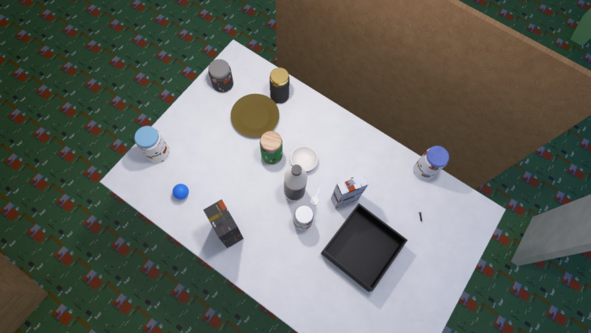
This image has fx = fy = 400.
The z-distance from the camera to the bin at pixel x=364, y=248 is 1.25 metres.
Compared with the bottle at pixel x=295, y=183, the point at x=215, y=72 is farther from the lens by 0.19 metres.
Of the two, the jar at pixel x=431, y=162 and the point at x=186, y=300, the one nearest the camera is the jar at pixel x=431, y=162.
Seen from the camera, the box at pixel x=223, y=223 lies at a depth of 1.09 metres.
By my estimate, the point at x=405, y=255 is 1.25 metres from the camera.
From the lens, the point at x=529, y=228 is about 2.15 metres away.
The point at x=263, y=141 lies at roughly 1.24 metres from the camera.
